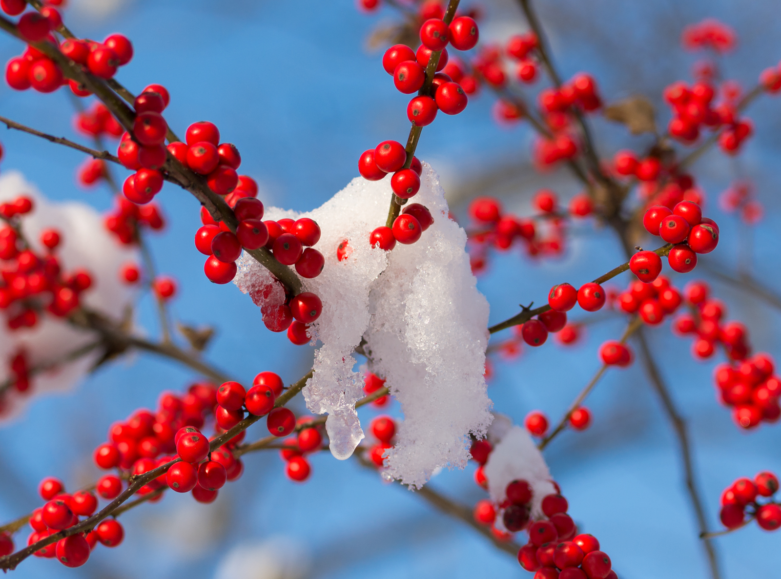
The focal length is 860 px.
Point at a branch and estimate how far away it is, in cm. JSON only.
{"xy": [546, 307], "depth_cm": 19.0}
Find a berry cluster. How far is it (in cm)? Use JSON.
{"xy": [67, 518], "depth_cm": 19.5}
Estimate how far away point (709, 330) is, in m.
0.287
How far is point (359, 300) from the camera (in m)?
0.187
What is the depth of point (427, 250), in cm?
19.3
